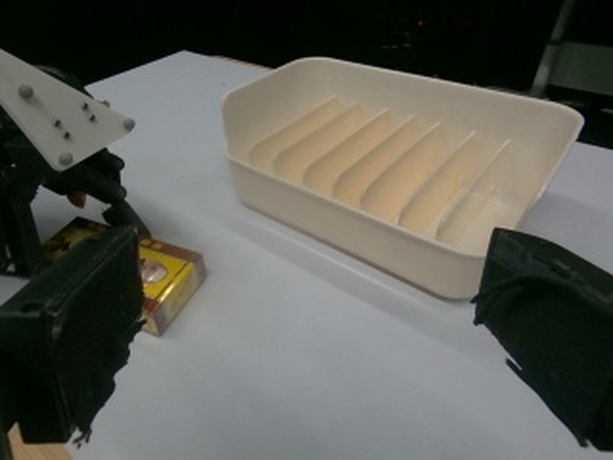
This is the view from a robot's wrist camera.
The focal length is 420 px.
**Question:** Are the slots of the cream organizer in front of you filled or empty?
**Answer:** Empty

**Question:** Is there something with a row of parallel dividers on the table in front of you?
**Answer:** Yes, a rack-like plastic container has a row of parallel dividers inside it.

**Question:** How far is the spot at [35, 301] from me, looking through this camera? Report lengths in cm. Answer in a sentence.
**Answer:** It's 5.8 centimetres away.

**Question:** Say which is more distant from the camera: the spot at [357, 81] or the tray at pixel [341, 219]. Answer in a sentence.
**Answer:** My answer is the spot at [357, 81].

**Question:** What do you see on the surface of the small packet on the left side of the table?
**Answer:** It has a shiny yellow and brown printed design.

